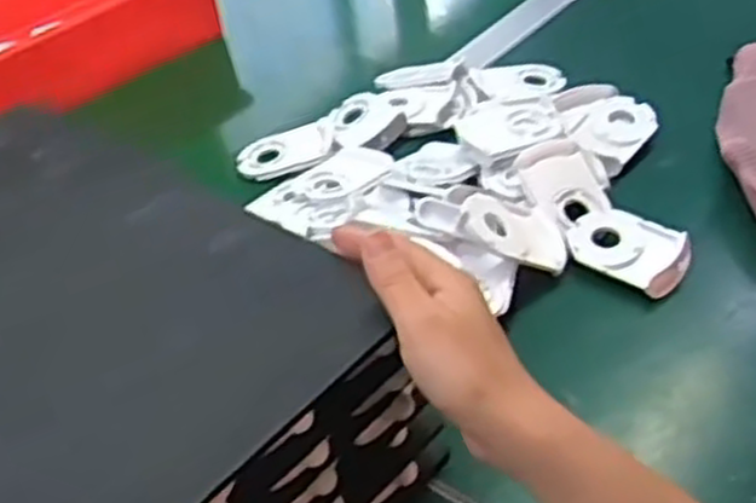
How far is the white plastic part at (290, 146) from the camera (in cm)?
81.5
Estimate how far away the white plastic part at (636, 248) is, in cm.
68.4
